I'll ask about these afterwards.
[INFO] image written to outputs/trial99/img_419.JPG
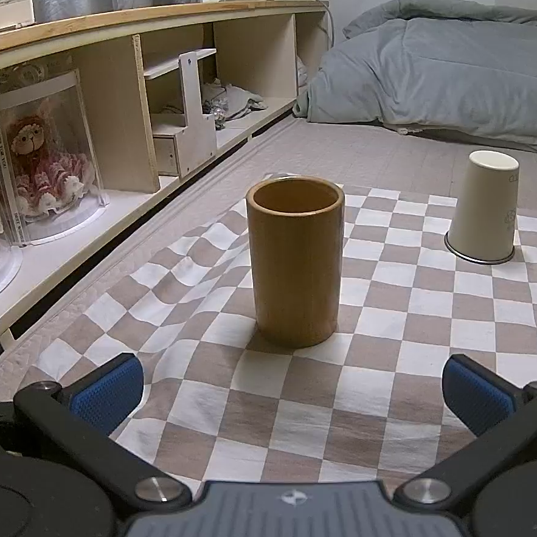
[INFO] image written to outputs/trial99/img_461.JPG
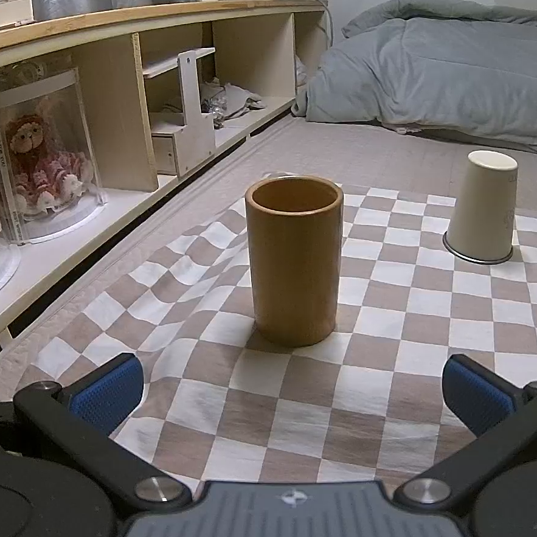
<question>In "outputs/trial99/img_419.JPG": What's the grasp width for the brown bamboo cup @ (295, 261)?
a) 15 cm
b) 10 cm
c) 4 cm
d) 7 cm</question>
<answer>d)</answer>
